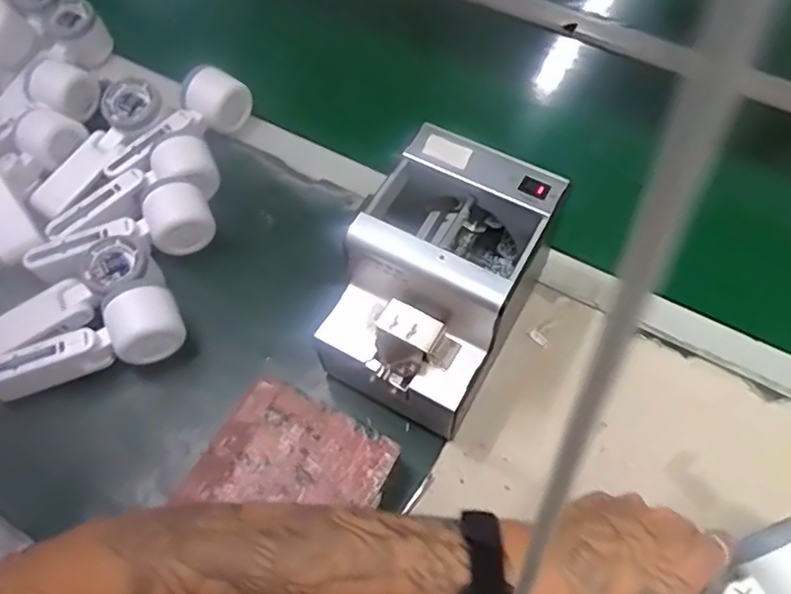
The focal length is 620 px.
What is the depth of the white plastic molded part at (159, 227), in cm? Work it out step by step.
Edge pixels: (43, 281), (206, 200)
True size ≈ 17.0 cm
Size in the image = sqrt((206 - 43)^2 + (281 - 200)^2) = 182 px
Depth = focal length * true size / size in the image = 620 * 17.0 / 182 = 57.9 cm
